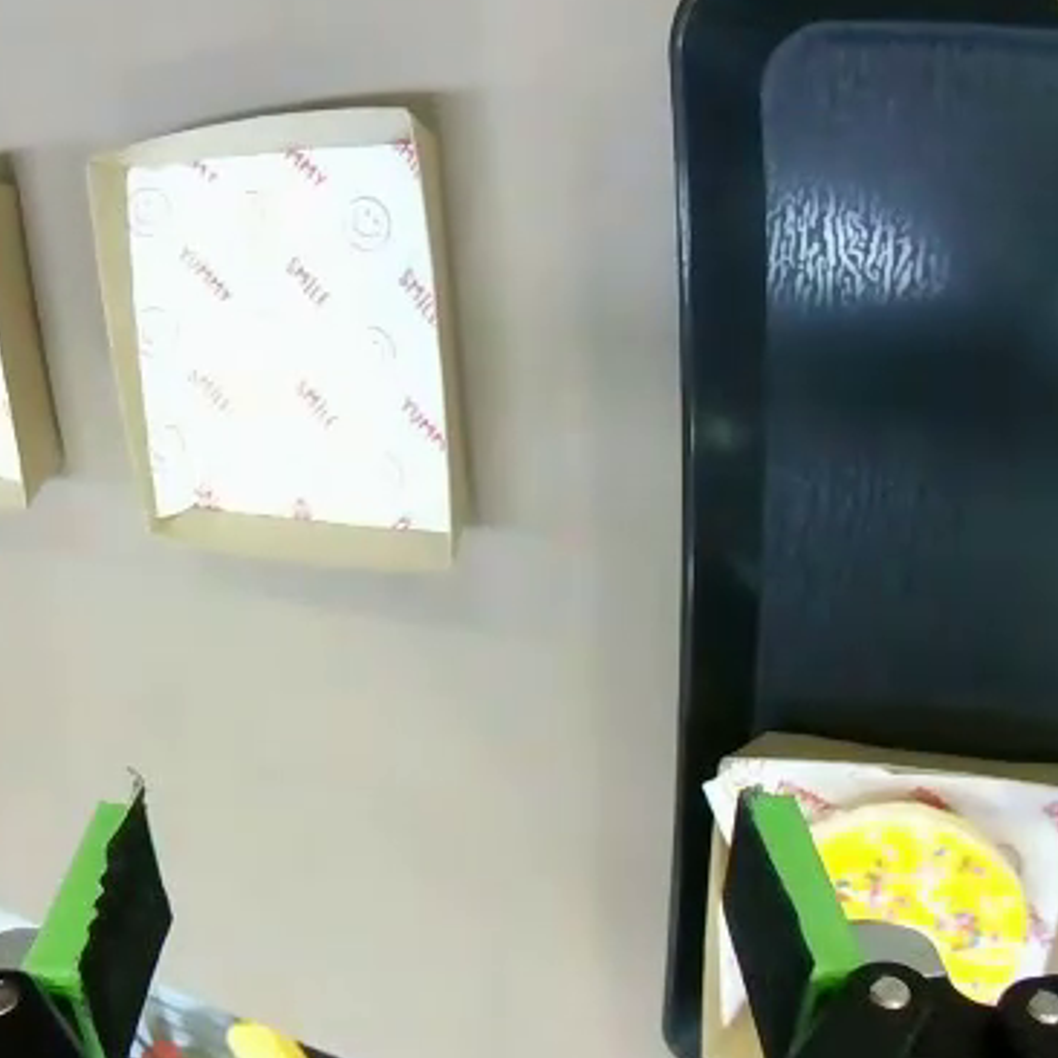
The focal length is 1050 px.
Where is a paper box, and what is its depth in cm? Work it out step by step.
Position in the image: (267, 247)
Endpoints: (258, 120), (300, 560)
Apparent size = sqrt((300 - 258)^2 + (560 - 120)^2) = 442 px
Real size ≈ 15.7 cm
Depth = focal length * real size / apparent size = 1050 * 15.7 / 442 = 37.3 cm
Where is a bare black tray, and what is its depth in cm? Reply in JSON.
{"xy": [1013, 250], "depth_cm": 24.1}
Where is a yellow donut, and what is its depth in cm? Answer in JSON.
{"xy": [903, 862], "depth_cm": 27.7}
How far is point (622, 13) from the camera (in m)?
0.269
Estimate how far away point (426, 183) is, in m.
0.304
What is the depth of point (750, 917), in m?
0.121
